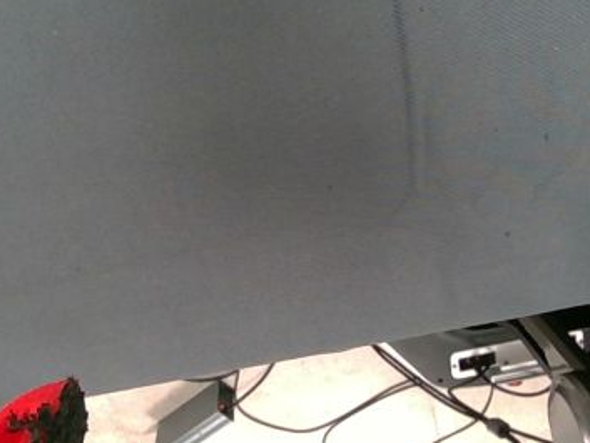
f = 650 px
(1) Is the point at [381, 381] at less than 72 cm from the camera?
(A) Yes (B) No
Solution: (B) No
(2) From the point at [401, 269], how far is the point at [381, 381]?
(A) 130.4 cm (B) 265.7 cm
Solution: (A) 130.4 cm
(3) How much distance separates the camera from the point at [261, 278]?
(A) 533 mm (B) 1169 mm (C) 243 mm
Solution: (C) 243 mm
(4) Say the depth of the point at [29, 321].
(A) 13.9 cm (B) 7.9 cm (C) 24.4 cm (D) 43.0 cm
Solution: (C) 24.4 cm
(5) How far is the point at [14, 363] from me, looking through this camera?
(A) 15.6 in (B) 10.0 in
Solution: (B) 10.0 in
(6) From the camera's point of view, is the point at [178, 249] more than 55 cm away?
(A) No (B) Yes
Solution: (A) No
